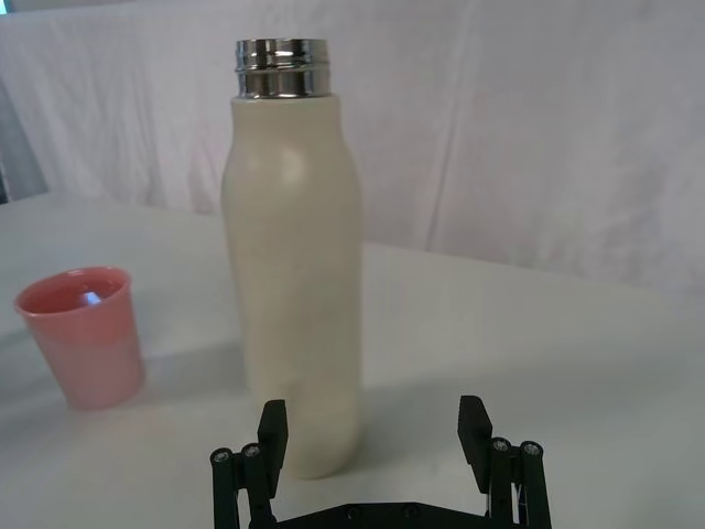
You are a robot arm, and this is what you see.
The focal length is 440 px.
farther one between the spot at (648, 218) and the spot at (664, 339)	spot at (648, 218)
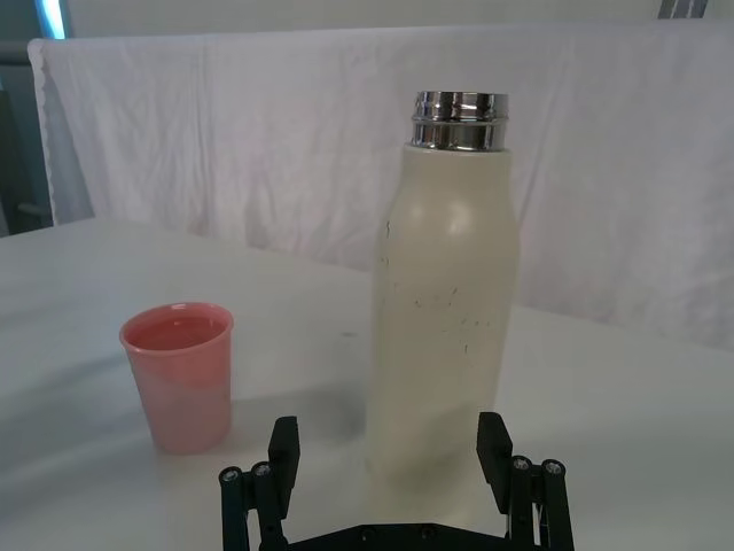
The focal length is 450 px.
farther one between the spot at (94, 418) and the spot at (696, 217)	spot at (696, 217)
